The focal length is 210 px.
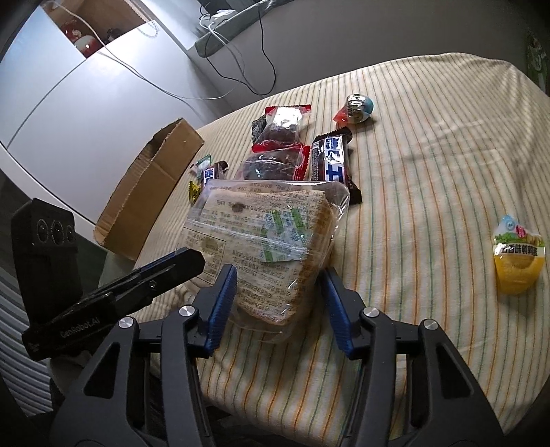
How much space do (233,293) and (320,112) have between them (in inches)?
8.72

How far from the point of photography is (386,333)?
0.198 feet

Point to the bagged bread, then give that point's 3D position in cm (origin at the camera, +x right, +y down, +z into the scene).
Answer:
(261, 241), at (-0.8, 1.3, 11.9)

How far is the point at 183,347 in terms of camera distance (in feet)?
0.180

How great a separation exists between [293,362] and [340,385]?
33 mm

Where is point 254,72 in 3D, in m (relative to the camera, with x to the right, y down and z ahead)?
(-0.071, -0.479, 0.577)

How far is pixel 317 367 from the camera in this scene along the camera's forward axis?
0.099 m

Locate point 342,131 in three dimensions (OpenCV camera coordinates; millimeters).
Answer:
(61, -78, 177)

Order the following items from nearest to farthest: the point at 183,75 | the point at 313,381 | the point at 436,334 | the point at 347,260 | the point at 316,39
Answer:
the point at 436,334, the point at 313,381, the point at 347,260, the point at 316,39, the point at 183,75

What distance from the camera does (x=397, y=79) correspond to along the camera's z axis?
0.190 metres

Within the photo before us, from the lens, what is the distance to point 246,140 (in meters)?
0.279

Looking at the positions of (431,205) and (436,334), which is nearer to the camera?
(436,334)

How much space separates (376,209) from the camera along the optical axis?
0.440 feet

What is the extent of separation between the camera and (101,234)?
0.329 metres

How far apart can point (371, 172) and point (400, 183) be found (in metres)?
0.027

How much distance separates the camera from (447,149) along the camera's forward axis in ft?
0.398

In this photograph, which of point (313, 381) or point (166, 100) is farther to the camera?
point (166, 100)

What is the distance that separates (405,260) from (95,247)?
21.20 inches
